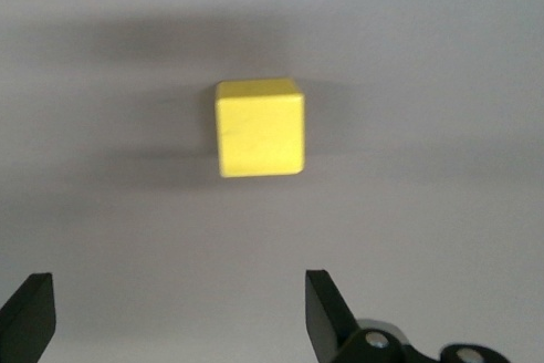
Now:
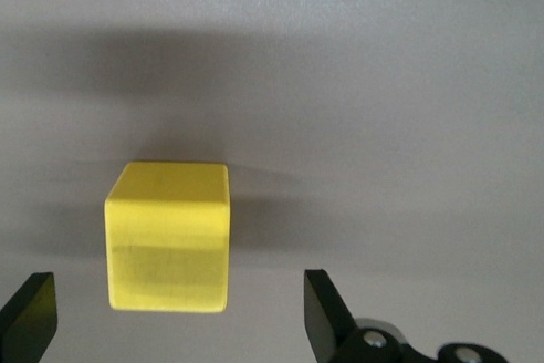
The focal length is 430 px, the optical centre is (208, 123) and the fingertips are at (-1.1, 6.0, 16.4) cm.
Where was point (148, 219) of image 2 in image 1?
[248, 109]
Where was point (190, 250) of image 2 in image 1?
[278, 128]
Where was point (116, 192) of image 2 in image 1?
[222, 95]
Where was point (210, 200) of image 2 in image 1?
[290, 93]
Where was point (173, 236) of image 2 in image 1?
[266, 119]
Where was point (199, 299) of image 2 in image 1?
[285, 163]
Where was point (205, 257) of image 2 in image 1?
[288, 132]
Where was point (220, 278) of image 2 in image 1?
[299, 147]
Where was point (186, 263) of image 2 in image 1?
[275, 138]
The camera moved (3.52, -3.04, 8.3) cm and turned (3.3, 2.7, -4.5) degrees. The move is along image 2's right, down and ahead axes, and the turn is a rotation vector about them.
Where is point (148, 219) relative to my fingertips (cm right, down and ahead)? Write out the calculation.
Match in image 1: (248, 109)
Lens distortion: small
With the camera's turn undone = (248, 109) rotated by (-3.3, -2.7, 4.5) degrees = (228, 136)
Parallax in y = 136 - 219 = -83 px
Pixels from centre = 136 - 123 = 13 px
Depth = (focal length × move down - pixels from centre × move ahead) / parallax = (430 × (-3.04) - 13 × 8.3) / (-83) = (-1307.2 - 107.9) / (-83) = -1415.1 / (-83) = 17.0 cm
Right of the camera = (x - centre x) × depth / focal length = (148 - 208) × 17.0 / 430 = -2.4 cm
Down from the camera = (y - centre y) × depth / focal length = (219 - 123) × 17.0 / 430 = 3.8 cm
Offset = (right, down, depth) - fingertips = (-2.4, 3.8, 17.0) - (-1.1, 6.0, 16.4) = (-1.3, -2.2, 0.6) cm
Would closing now pinch that exact spot? no
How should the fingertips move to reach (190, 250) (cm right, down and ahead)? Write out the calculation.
Match in image 1: (278, 128)
Lens distortion: small
With the camera's turn undone = (278, 128) rotated by (-3.3, -2.7, 4.5) degrees = (256, 157)
Parallax in y = 157 - 250 = -93 px
Pixels from centre = 157 - 123 = 34 px
Depth = (focal length × move down - pixels from centre × move ahead) / parallax = (430 × (-3.04) - 34 × 8.3) / (-93) = (-1307.2 - 282.2) / (-93) = -1589.4 / (-93) = 17.1 cm
Right of the camera = (x - centre x) × depth / focal length = (190 - 208) × 17.1 / 430 = -0.7 cm
Down from the camera = (y - centre y) × depth / focal length = (250 - 123) × 17.1 / 430 = 5.1 cm
Offset = (right, down, depth) - fingertips = (-0.7, 5.1, 17.1) - (-1.1, 6.0, 16.4) = (0.4, -0.9, 0.7) cm
Would closing now pinch that exact spot? maybe
